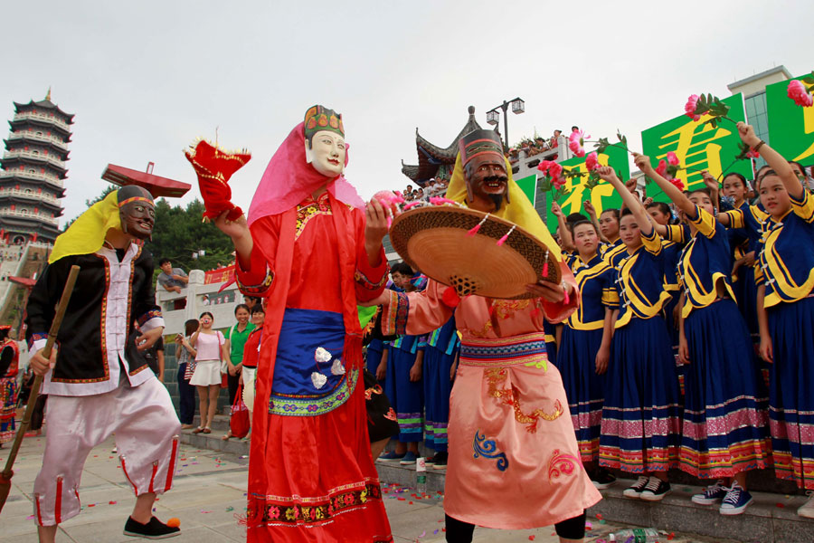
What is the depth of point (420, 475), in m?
4.93
